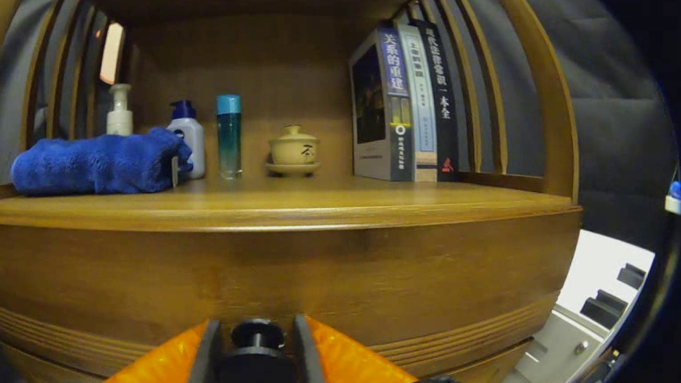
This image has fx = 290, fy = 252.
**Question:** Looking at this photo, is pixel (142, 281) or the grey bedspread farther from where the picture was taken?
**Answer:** I can't answer that: there isn't a grey bedspread in the photo.

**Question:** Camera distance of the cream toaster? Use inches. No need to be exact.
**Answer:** I can't see the cream toaster here.

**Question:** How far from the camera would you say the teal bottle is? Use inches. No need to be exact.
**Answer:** Approx. 16 inches

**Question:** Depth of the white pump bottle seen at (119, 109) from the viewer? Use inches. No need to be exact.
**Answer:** Approx. 14 inches

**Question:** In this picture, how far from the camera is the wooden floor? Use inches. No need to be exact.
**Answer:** There isn't a wooden floor in this view.

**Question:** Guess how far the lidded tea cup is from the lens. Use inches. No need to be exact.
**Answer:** Approx. 17 inches

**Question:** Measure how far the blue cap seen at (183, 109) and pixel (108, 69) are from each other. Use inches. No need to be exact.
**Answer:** Approx. 9 inches

